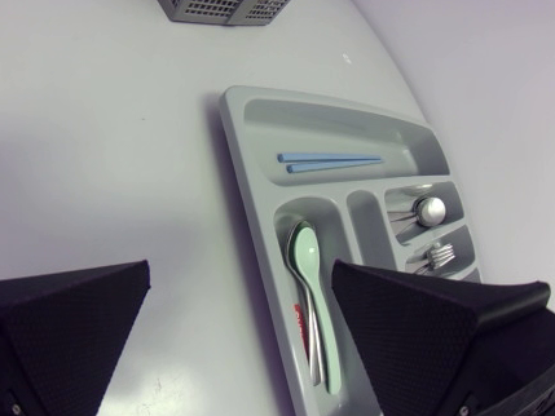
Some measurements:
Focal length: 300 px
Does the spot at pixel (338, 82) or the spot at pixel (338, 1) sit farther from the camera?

The spot at pixel (338, 1)

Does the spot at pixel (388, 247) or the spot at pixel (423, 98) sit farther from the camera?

The spot at pixel (423, 98)

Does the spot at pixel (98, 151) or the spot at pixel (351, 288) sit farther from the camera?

The spot at pixel (98, 151)

